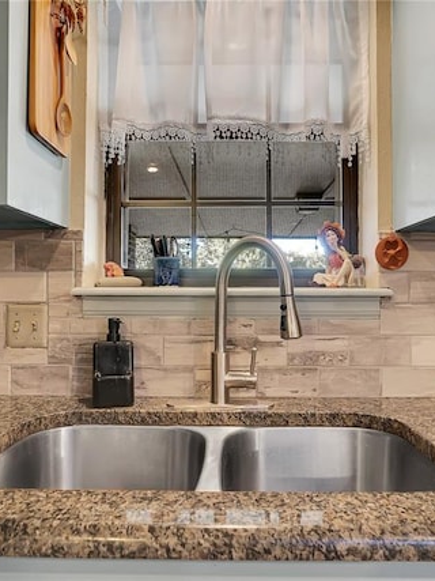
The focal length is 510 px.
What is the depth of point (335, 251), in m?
1.388
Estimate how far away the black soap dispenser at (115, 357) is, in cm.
121.3
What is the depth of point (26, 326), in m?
1.319
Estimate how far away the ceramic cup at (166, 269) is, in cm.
140.5
